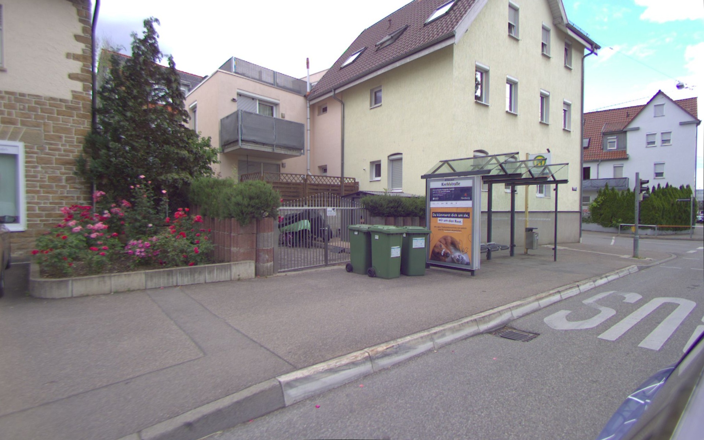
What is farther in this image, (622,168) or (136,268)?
(622,168)

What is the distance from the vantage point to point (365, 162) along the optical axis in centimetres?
1618

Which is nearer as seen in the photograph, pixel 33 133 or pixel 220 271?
pixel 220 271

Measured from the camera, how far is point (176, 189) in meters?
9.70

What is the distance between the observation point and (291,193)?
1447 cm

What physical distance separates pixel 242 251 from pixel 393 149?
904 cm

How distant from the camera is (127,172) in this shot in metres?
9.27

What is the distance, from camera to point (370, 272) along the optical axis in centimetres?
784

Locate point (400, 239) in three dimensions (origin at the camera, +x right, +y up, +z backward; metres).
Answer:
(1.12, -0.49, -7.69)

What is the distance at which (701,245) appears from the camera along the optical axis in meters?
19.6

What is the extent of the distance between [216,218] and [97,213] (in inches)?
133

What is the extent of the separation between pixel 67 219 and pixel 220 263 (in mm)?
3650

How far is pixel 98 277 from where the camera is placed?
5737mm

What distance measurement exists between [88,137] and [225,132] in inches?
226

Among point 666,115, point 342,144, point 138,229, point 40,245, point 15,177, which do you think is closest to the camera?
point 40,245

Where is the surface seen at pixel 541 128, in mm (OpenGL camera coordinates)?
(8495, 3662, -15964)

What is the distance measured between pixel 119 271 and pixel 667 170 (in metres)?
44.2

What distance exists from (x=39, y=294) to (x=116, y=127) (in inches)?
219

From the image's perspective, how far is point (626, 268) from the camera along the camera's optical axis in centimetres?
967

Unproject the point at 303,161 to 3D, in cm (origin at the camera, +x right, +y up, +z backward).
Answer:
(-229, 272, -1904)

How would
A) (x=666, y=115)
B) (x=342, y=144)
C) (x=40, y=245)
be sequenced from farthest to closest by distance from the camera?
(x=666, y=115), (x=342, y=144), (x=40, y=245)

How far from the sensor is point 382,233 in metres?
7.64

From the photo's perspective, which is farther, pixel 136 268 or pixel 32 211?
pixel 32 211
